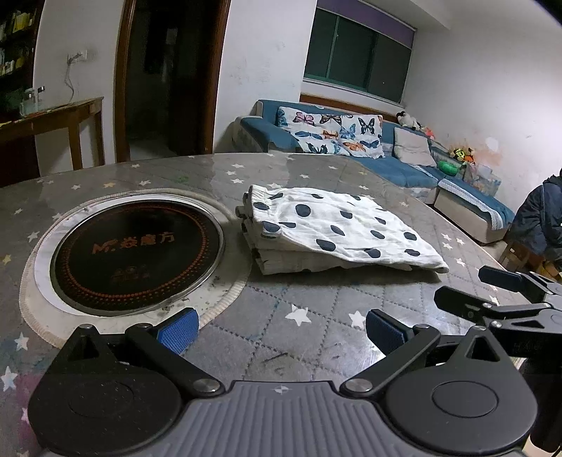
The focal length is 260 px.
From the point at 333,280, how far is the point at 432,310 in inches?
5.00

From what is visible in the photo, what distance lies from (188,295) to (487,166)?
3348mm

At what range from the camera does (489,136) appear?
213.2 cm

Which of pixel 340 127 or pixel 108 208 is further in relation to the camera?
pixel 340 127

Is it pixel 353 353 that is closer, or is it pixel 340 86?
pixel 353 353

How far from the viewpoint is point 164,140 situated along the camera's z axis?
3037 mm

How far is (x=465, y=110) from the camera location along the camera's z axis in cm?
233.9

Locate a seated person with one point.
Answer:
(541,218)

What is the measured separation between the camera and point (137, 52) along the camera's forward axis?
268.8cm

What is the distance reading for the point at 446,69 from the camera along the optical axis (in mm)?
2375

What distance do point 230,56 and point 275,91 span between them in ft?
1.75

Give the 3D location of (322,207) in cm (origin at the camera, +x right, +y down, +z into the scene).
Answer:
(5.2, -5.3, 33.7)

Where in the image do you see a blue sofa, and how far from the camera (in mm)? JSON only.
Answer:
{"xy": [391, 170], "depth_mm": 2098}

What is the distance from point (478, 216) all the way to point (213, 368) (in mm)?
2529

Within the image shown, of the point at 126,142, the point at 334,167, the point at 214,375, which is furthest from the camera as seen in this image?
the point at 126,142

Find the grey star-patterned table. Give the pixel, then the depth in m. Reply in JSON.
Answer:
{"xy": [274, 334], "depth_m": 0.216}

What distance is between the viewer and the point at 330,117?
2148 millimetres

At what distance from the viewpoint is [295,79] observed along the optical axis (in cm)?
203.1

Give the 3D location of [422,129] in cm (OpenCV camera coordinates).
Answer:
(180.5, -152.7, 278.0)

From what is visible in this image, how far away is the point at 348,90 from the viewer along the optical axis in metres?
2.67

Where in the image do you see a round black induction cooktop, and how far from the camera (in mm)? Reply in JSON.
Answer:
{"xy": [137, 249], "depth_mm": 281}
